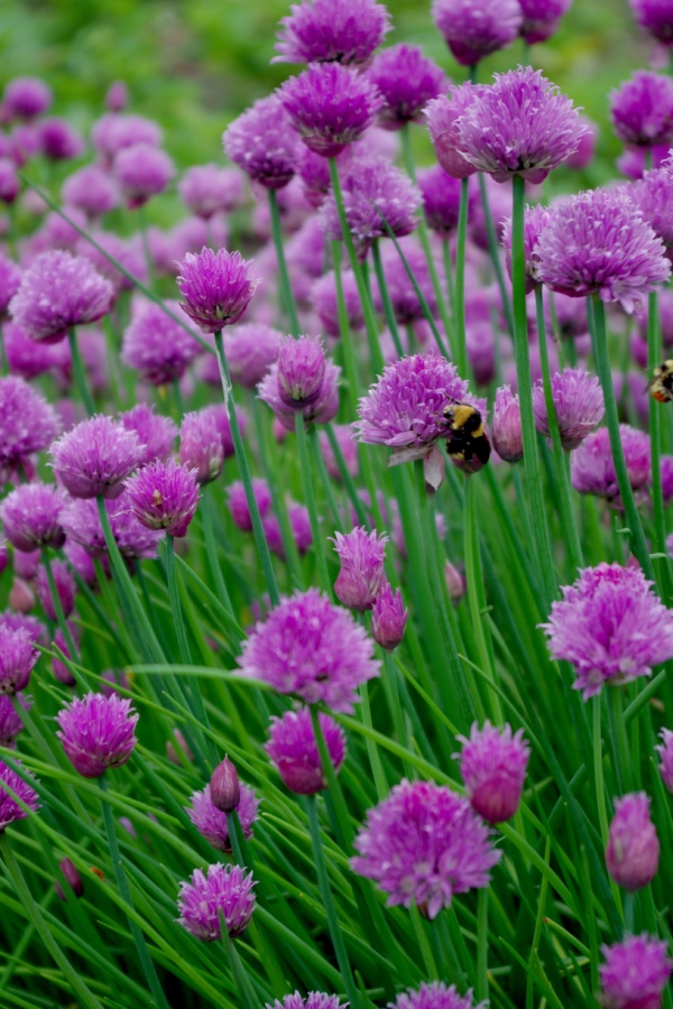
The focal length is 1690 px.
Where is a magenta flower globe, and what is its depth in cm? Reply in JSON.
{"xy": [424, 846], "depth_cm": 36.0}
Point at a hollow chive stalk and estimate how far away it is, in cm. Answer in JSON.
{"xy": [245, 473], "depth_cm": 44.4}
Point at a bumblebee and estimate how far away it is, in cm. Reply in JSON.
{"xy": [467, 434], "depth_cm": 43.4}
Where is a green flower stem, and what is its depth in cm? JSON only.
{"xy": [528, 400], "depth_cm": 42.9}
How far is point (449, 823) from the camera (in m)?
0.361
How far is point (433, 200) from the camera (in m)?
0.598
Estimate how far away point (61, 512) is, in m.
0.501
